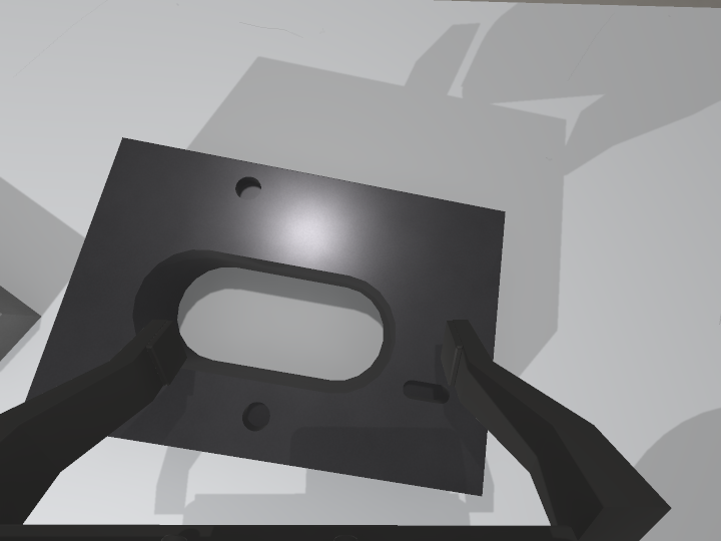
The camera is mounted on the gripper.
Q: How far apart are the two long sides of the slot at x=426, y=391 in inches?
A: ~0.3 in
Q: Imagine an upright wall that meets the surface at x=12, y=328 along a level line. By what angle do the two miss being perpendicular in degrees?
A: ~90°
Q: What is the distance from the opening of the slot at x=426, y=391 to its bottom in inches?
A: ~0.4 in
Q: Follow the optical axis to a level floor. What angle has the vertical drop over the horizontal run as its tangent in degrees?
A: ~78°
